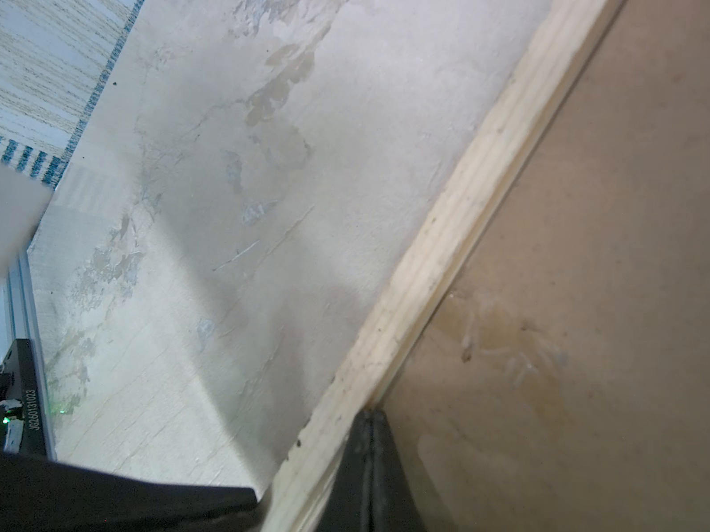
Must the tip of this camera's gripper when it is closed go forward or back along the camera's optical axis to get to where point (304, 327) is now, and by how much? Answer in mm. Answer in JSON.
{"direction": "forward", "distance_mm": 44}

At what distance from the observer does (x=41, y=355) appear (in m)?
0.31

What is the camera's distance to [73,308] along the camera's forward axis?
290mm

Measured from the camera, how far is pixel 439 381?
10.0cm

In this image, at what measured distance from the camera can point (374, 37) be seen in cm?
14.9

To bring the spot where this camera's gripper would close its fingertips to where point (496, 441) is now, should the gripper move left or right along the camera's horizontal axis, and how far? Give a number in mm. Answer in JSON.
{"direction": "right", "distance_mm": 39}

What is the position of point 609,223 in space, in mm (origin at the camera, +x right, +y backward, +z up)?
(74, -83, 11)

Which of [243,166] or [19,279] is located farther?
[19,279]

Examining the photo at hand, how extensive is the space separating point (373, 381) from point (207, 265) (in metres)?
0.13

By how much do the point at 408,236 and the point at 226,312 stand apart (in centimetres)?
11.2

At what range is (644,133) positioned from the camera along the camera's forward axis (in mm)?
82

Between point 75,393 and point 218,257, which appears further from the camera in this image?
point 75,393

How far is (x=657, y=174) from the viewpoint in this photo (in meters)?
0.08

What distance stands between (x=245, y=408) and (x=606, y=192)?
166 mm

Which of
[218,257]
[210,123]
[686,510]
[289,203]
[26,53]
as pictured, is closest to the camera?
[686,510]

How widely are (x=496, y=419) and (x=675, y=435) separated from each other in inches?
1.61

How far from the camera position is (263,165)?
0.18 metres

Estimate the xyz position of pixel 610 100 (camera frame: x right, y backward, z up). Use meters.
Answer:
(0.079, -0.087, 0.048)

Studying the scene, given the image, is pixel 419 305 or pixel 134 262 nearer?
pixel 419 305

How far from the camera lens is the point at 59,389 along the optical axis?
0.27 meters

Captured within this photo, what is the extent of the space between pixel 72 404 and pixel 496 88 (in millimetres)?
356

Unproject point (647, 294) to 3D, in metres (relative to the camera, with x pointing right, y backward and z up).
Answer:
(0.078, -0.076, -0.007)

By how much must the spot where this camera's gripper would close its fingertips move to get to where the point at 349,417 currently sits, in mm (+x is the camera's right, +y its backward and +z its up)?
(-5, -13, -1)

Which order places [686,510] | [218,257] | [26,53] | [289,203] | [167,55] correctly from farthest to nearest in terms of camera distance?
[26,53] → [167,55] → [218,257] → [289,203] → [686,510]

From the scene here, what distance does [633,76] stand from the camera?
0.280 ft

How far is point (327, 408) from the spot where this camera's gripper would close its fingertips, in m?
0.02

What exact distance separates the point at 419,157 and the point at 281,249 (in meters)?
0.08
